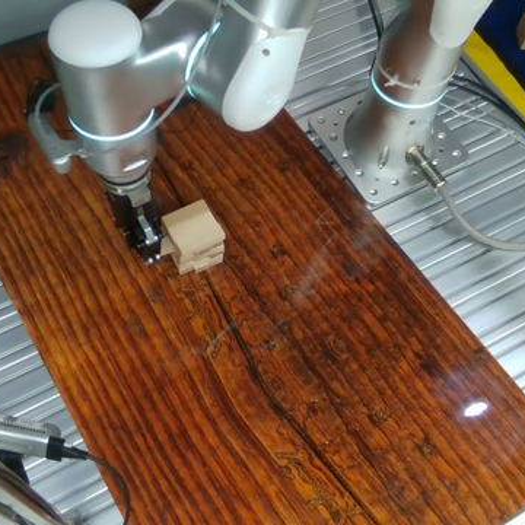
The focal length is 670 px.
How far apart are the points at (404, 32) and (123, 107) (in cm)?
47.0
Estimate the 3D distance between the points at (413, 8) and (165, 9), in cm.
39.9
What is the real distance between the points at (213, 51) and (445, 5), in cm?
36.4
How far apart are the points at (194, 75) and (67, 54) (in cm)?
13.6
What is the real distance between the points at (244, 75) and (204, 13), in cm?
9.2
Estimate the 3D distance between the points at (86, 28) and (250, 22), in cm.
16.1
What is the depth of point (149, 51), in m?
0.70
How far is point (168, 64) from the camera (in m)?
0.72
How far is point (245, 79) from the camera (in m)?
0.69
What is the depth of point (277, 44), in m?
0.68
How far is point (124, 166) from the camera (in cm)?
81.8
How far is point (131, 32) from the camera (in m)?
0.67
